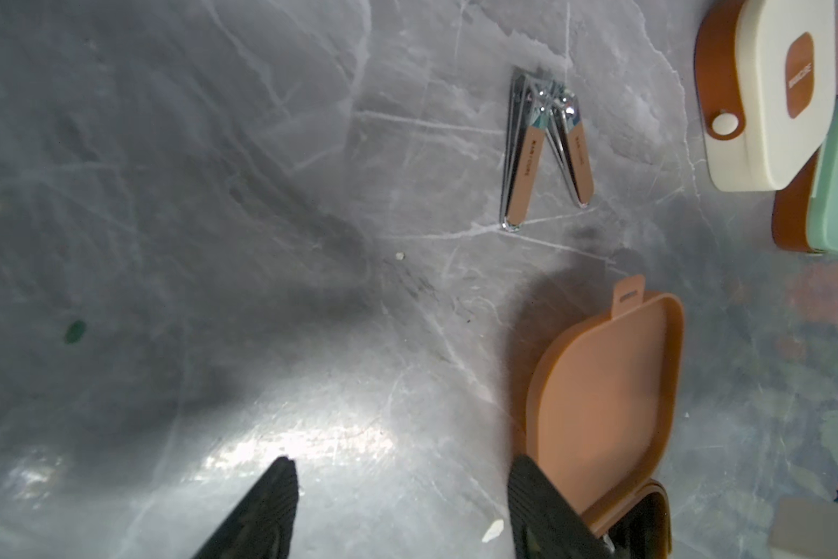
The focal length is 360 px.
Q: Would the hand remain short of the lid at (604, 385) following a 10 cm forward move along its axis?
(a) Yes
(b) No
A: (b)
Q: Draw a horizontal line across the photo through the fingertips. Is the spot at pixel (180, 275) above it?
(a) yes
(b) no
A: (a)
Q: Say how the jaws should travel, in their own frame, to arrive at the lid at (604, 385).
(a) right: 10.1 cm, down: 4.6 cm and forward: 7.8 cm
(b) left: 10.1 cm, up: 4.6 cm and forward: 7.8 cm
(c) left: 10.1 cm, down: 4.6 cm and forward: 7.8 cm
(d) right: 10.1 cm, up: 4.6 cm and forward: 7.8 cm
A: (a)
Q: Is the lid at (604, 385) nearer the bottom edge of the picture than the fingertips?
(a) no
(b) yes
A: (a)
